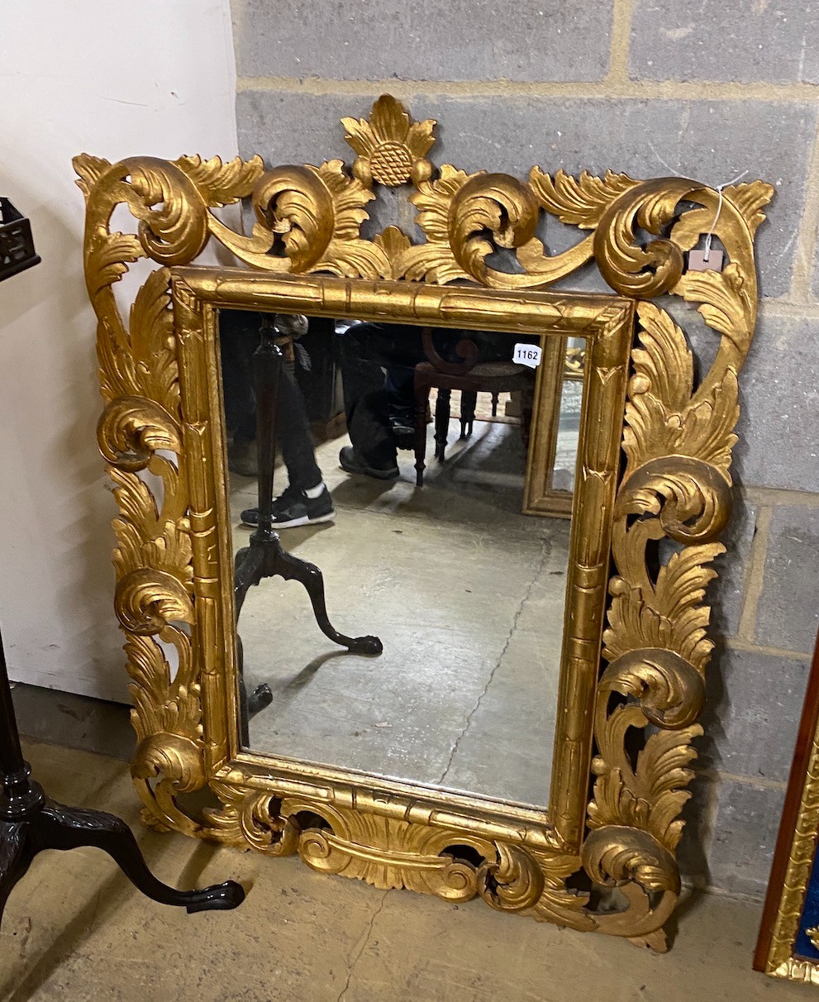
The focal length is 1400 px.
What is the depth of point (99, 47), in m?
1.822
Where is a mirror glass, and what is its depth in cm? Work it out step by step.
Location: (399, 550)
Opposite edges: (355, 322), (444, 787)
Apparent size = √((444 - 355)² + (787 - 322)²) = 473 px
Actual size ≈ 60.6 cm
Distance from the camera = focal length × actual size / apparent size = 1400 × 60.6 / 473 = 179.4 cm
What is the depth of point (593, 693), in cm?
175.9
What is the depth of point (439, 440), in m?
1.729
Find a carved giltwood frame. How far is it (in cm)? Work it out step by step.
Location: (609, 505)
Opposite edges: (345, 121), (549, 920)
Apparent size = √((549 - 345)² + (920 - 121)²) = 825 px
Actual size ≈ 101.3 cm
Distance from the camera = focal length × actual size / apparent size = 1400 × 101.3 / 825 = 171.9 cm
